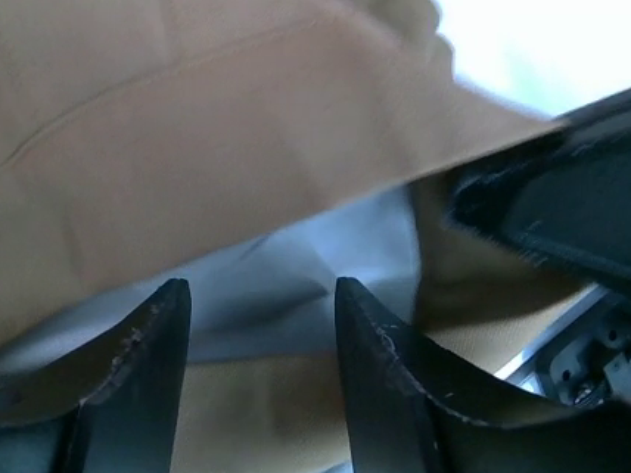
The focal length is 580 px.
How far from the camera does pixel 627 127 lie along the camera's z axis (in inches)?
4.03

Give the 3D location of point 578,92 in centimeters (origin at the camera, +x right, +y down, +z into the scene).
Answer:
(14.6, -8.1, 33.2)

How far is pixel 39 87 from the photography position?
0.563 feet

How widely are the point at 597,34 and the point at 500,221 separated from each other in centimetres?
27.1

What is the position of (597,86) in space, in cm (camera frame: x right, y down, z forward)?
(15.9, -8.6, 33.9)

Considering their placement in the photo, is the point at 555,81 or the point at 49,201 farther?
the point at 555,81

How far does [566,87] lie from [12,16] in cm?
28.2

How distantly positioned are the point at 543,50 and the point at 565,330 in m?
0.154

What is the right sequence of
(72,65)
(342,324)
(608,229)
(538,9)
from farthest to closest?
(538,9) > (72,65) > (342,324) > (608,229)

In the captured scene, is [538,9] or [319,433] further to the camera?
[538,9]

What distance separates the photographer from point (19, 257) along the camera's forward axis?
167 millimetres

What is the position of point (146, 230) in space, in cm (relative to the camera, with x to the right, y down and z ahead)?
(-5.0, -0.2, 16.5)

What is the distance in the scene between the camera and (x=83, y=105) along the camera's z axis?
172 millimetres

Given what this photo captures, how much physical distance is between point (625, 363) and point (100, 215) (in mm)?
301

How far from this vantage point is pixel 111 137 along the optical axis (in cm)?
16.9

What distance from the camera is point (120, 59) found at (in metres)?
0.171

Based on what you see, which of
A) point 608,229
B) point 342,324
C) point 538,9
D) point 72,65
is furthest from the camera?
point 538,9

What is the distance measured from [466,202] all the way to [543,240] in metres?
0.017

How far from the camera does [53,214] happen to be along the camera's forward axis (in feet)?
0.555

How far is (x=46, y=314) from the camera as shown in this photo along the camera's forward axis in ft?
0.542

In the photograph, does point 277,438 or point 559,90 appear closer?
point 277,438

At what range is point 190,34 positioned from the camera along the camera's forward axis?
16.7 centimetres
